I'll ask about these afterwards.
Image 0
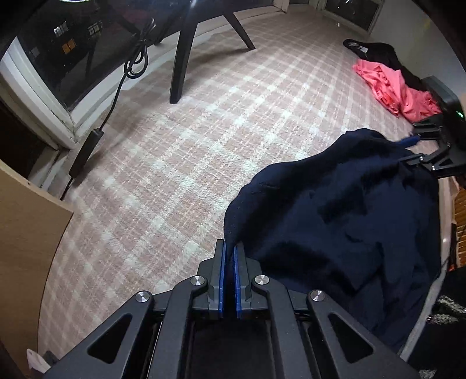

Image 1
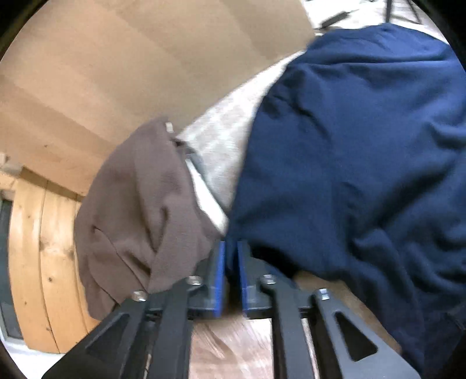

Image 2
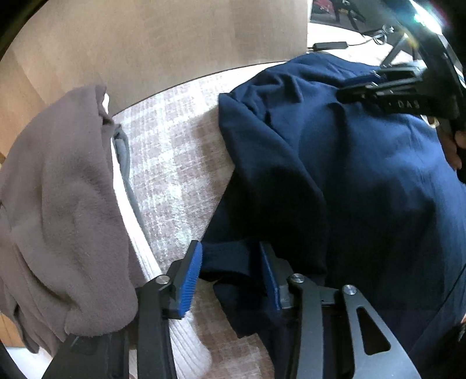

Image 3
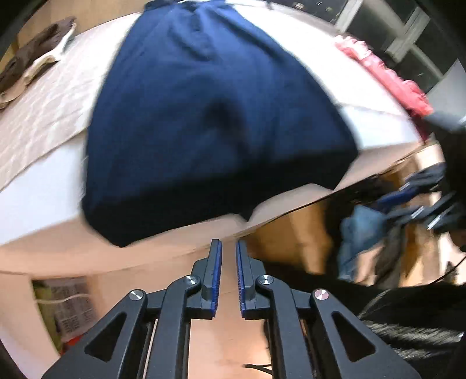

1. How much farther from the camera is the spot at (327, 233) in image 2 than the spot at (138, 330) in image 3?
6.0 centimetres
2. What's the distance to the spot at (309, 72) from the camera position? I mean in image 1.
15.4 centimetres
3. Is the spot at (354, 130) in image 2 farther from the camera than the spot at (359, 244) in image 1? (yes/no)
yes
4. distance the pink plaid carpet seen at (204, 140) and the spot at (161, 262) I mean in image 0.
18.4 centimetres
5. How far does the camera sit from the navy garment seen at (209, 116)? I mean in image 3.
12.5 centimetres
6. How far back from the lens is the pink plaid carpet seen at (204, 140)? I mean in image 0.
25.9 centimetres
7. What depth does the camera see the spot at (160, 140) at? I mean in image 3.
11.5 centimetres
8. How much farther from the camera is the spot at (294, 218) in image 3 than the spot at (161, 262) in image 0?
36.6 centimetres
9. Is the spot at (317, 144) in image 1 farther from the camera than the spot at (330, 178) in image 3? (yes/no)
no
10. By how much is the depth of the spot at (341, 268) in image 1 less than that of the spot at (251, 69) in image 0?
20.8 centimetres
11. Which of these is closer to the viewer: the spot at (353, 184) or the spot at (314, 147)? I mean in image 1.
the spot at (353, 184)
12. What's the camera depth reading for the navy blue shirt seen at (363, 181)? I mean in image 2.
11.0 centimetres
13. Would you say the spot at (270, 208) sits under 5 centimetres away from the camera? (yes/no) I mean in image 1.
no
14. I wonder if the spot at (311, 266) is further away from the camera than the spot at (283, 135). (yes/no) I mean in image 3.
yes
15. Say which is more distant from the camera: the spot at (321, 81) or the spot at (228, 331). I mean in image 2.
the spot at (321, 81)
